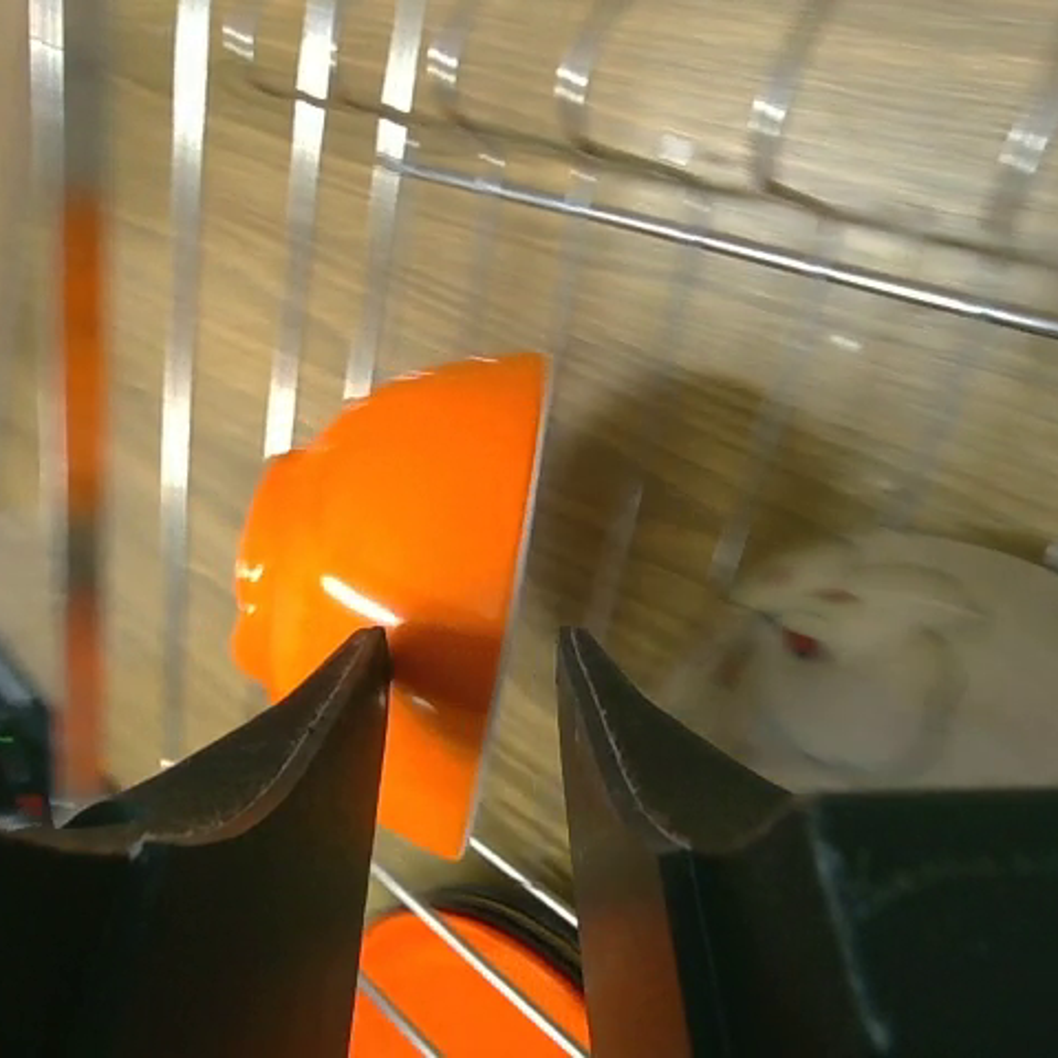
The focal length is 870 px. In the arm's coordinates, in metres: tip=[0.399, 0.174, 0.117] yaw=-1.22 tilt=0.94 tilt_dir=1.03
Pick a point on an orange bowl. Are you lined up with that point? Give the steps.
Orange bowl: at (391, 523)
Going straight down, the gripper lands at: (471, 647)
Offset right in the image ≈ -0.019 m
Offset up in the image ≈ 0.020 m
Image right, in the arm's axes = (cos(yaw), sin(yaw)) = (cos(-1.22), sin(-1.22)) = (0.344, -0.939)
Image up, in the arm's axes = (-sin(yaw), cos(yaw)) = (0.939, 0.344)
Move = offset right · image right + offset up · image up = -0.019 · (0.344, -0.939) + 0.020 · (0.939, 0.344) = (0.012, 0.025) m
New position = tip + move = (0.399, 0.174) + (0.012, 0.025) = (0.411, 0.199) m
Length of the move = √(0.012² + 0.025²) = 0.028 m
Lined up (within 0.02 m)? 0.028 ≥ 0.02, so no
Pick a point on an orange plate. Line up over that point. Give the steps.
Orange plate: at (439, 992)
Going straight down, the gripper lands at: (471, 647)
Offset right in the image ≈ -0.095 m
Offset up in the image ≈ -0.167 m
Image right, in the arm's axes = (cos(yaw), sin(yaw)) = (cos(-1.22), sin(-1.22)) = (0.344, -0.939)
Image up, in the arm's axes = (-sin(yaw), cos(yaw)) = (0.939, 0.344)
Move = offset right · image right + offset up · image up = -0.095 · (0.344, -0.939) + (-0.167) · (0.939, 0.344) = (-0.189, 0.032) m
New position = tip + move = (0.399, 0.174) + (-0.189, 0.032) = (0.210, 0.206) m
Length of the move = √((-0.189)² + 0.032²) = 0.192 m
Lined up before the move (within 0.02 m)? 0.192 ≥ 0.02, so no
